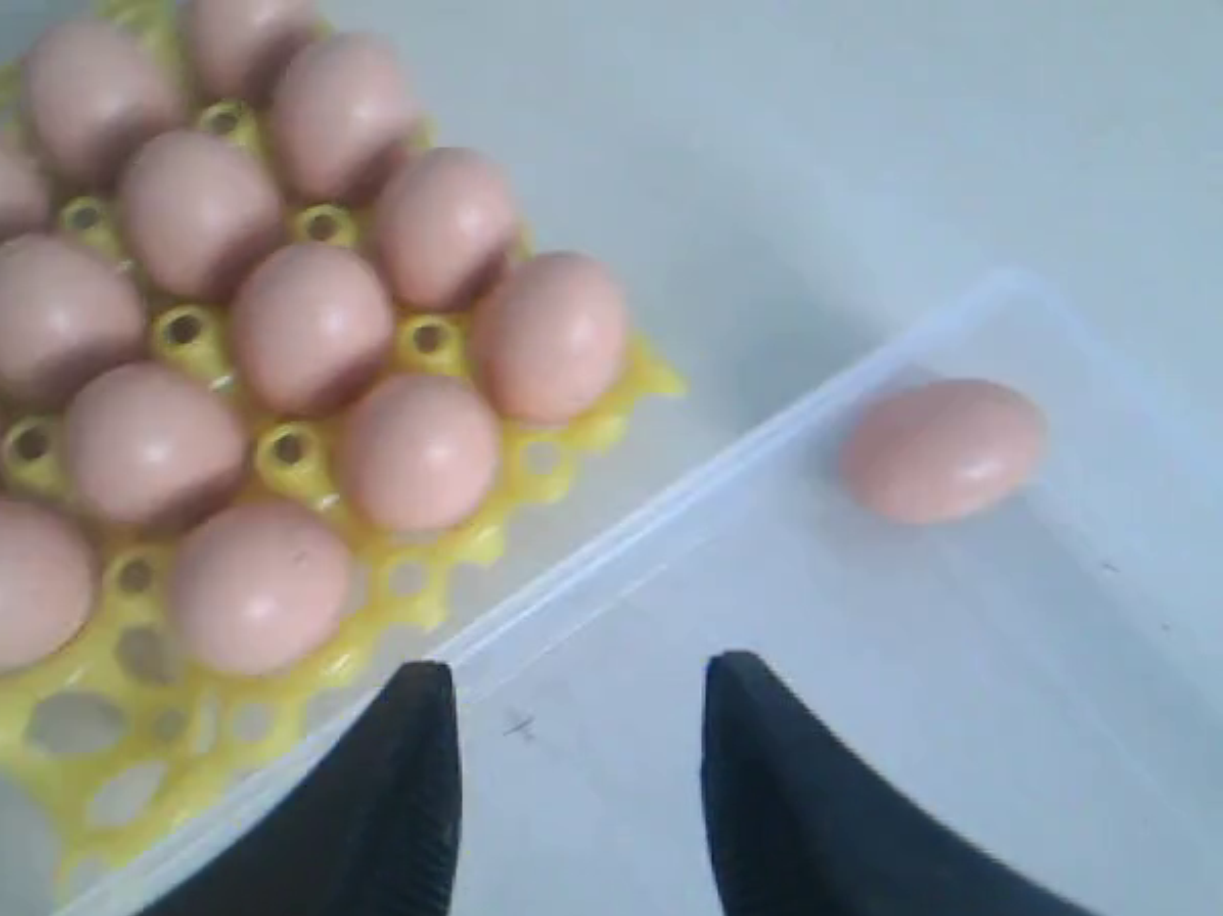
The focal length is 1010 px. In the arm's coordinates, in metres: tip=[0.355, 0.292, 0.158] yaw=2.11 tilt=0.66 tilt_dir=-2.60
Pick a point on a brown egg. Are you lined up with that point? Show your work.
Brown egg: at (7, 577)
Spot straight below the gripper: (559, 750)
Offset right in the image ≈ -0.133 m
Offset up in the image ≈ 0.039 m
Image right, in the arm's axes = (cos(yaw), sin(yaw)) = (cos(2.11), sin(2.11)) = (-0.513, 0.858)
Image up, in the arm's axes = (-sin(yaw), cos(yaw)) = (-0.858, -0.513)
Move = offset right · image right + offset up · image up = -0.133 · (-0.513, 0.858) + 0.039 · (-0.858, -0.513) = (0.035, -0.134) m
Goal = tip + move = (0.355, 0.292) + (0.035, -0.134) = (0.390, 0.158) m
Length of the move = √(0.035² + (-0.134)²) = 0.138 m
Lined up (within 0.02 m)? 0.138 ≥ 0.02, so no
